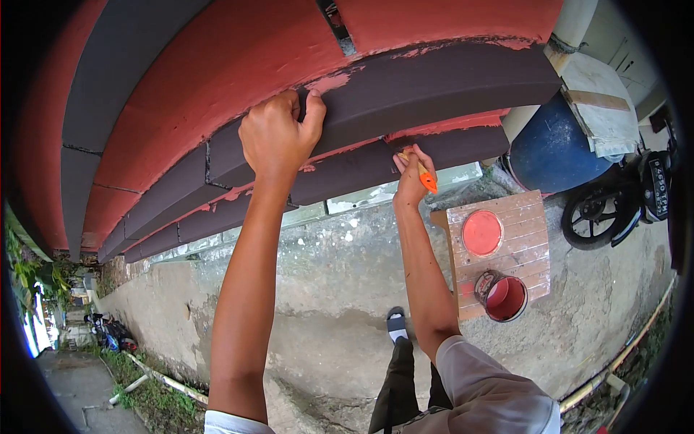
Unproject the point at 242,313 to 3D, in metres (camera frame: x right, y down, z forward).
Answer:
(-0.113, 0.102, 0.206)

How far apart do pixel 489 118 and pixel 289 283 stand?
1.47m

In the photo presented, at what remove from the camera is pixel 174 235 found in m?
0.77

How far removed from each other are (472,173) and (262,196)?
72.1 cm

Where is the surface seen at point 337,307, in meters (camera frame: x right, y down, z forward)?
(-0.064, 0.574, 1.355)

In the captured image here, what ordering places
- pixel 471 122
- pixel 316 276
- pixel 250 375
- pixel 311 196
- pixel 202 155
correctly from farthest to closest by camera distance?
pixel 316 276, pixel 311 196, pixel 471 122, pixel 202 155, pixel 250 375

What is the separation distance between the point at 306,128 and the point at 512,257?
870 millimetres

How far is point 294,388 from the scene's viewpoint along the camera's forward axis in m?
1.30

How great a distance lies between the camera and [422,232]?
403mm

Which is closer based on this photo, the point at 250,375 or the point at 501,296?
the point at 250,375

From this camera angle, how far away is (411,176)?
418 millimetres

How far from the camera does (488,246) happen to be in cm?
71.1

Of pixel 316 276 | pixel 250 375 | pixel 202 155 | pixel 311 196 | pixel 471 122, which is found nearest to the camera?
pixel 250 375

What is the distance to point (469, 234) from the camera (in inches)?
29.04

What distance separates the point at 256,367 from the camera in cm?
20.2

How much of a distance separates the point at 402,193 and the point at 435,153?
18.3cm

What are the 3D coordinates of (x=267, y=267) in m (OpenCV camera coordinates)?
(-0.092, 0.057, 0.242)

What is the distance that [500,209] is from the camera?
2.306 ft

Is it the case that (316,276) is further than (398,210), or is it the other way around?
(316,276)

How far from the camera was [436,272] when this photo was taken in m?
0.38

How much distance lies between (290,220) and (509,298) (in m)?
0.93

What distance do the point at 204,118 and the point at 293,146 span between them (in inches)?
7.30

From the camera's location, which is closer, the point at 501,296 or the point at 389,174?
the point at 389,174
